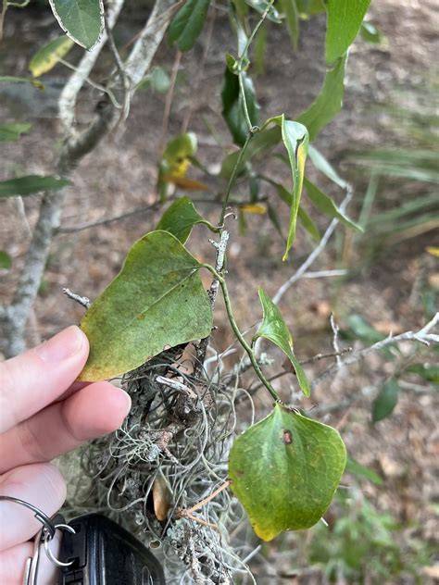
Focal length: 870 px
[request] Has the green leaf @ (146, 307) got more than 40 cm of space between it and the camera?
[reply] no
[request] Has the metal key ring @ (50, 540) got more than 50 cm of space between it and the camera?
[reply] no
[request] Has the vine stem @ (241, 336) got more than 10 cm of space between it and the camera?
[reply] yes
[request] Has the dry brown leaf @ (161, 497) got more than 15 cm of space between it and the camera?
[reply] yes
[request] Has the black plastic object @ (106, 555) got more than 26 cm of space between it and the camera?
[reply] yes
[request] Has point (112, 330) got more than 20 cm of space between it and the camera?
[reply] yes
